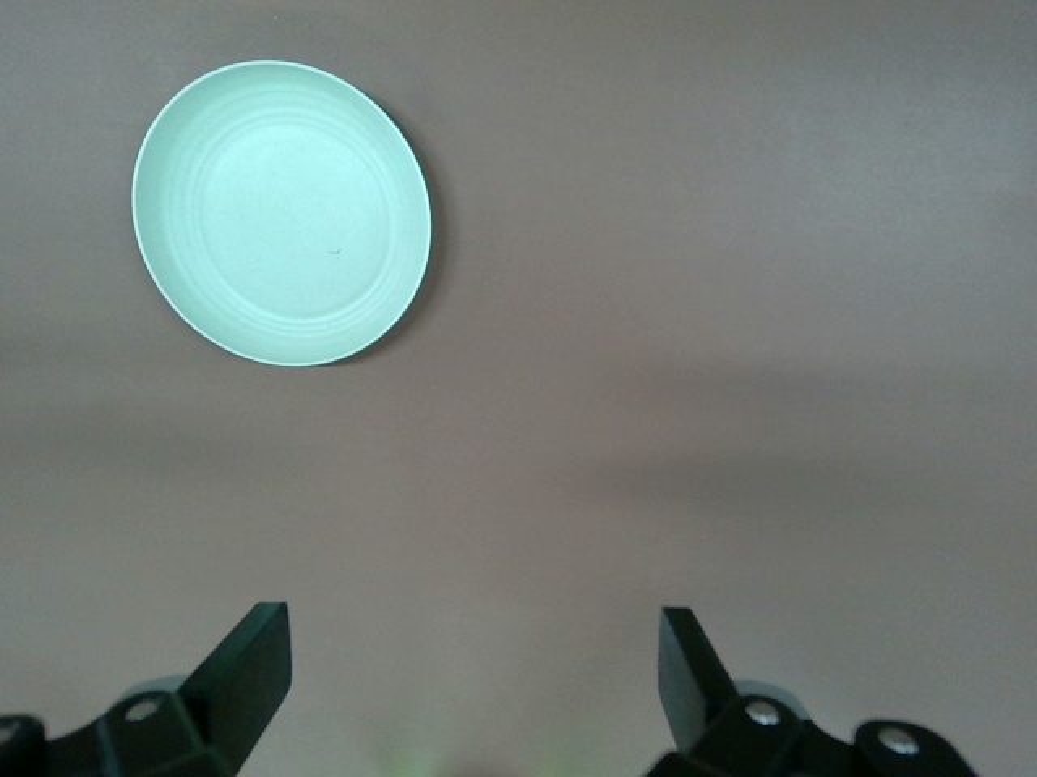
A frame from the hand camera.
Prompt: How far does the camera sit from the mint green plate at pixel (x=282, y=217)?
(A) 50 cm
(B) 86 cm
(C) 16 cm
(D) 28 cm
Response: (A)

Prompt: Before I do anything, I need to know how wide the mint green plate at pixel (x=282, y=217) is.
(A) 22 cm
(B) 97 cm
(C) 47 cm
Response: (A)

